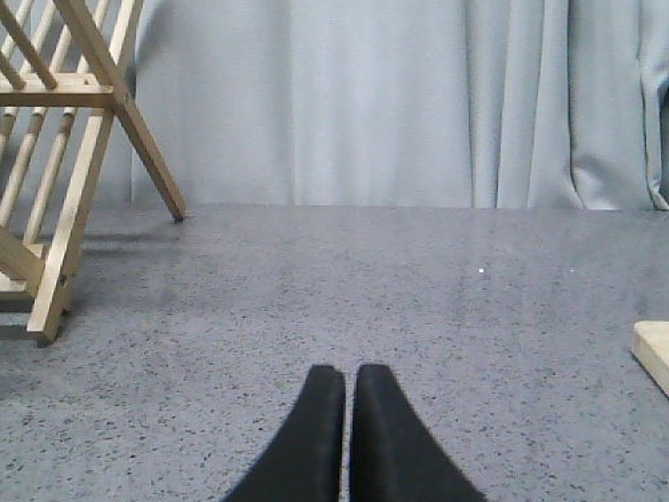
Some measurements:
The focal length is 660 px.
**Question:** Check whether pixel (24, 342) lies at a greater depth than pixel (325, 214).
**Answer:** no

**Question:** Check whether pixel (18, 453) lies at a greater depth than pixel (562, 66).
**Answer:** no

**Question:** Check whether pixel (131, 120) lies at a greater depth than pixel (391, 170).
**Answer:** no

